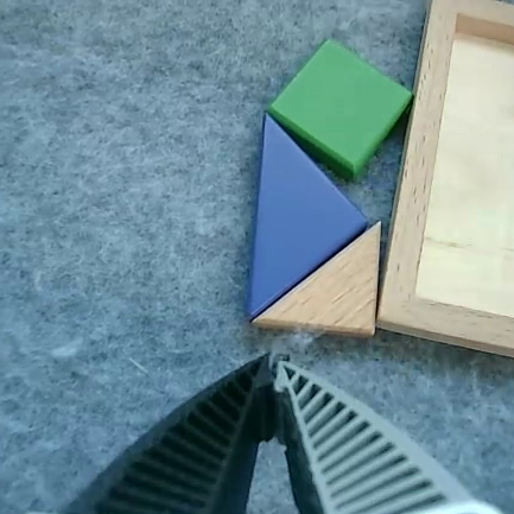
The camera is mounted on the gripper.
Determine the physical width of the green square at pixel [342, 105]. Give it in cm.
3.2 centimeters
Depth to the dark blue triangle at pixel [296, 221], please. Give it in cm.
15.2 centimeters
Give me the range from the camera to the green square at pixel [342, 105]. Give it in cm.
16.1 centimeters
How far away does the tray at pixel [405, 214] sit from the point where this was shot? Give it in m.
0.157 meters
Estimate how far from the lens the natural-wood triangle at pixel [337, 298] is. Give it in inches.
5.7 inches
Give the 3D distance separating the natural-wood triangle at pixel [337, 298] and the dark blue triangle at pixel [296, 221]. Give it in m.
0.025 meters
